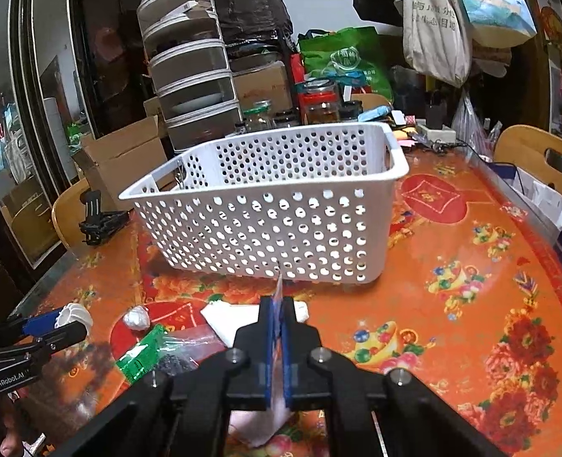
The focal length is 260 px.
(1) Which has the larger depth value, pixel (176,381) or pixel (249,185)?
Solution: pixel (249,185)
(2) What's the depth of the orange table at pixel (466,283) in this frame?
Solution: approximately 8.3 inches
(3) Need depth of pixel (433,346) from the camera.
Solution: approximately 6.7 inches
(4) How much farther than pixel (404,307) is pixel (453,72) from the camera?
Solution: approximately 12.8 inches
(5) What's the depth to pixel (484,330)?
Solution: approximately 6.4 inches
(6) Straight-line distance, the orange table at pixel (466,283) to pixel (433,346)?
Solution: approximately 3.4 inches
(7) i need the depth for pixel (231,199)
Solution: approximately 8.0 inches
